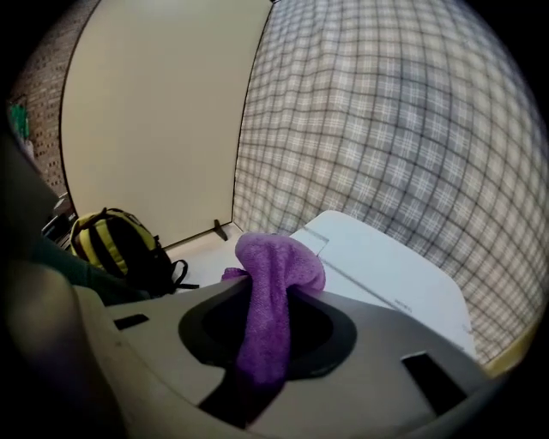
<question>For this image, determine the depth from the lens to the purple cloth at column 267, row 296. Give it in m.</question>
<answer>0.094</answer>
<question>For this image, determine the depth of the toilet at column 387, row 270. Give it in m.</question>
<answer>0.158</answer>
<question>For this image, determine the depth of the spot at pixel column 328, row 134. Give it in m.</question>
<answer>0.361</answer>
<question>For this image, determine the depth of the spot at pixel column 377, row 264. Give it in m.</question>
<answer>0.168</answer>
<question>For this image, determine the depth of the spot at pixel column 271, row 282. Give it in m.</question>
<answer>0.098</answer>
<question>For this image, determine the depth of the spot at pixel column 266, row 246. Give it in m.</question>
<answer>0.110</answer>
